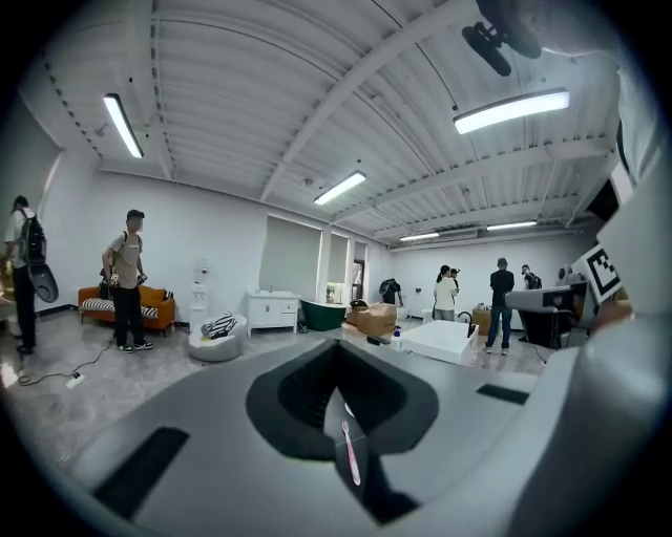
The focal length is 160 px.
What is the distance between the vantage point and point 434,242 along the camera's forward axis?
446.7 centimetres

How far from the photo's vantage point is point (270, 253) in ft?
10.951

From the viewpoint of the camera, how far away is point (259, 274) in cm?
317.6

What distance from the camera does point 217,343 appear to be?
150.8 centimetres

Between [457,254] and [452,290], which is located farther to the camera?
[457,254]

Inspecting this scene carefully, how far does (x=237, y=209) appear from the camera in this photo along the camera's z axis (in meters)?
2.818

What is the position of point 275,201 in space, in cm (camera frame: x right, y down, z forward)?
(-129.8, -135.2, 313.5)

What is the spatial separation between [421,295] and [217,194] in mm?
6098

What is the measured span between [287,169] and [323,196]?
756 millimetres

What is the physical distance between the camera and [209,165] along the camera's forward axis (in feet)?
6.421

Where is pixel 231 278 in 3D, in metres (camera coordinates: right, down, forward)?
(-2.043, 0.269, 2.754)

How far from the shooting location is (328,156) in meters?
2.001

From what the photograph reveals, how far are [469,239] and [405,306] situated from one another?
117.14 inches

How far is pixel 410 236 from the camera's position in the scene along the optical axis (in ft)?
14.574

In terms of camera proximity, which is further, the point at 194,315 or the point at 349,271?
the point at 349,271

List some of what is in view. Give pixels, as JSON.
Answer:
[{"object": "toothbrush", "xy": [351, 453]}]

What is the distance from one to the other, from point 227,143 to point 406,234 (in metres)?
4.813

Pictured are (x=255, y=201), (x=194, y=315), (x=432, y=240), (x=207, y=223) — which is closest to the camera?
(x=194, y=315)
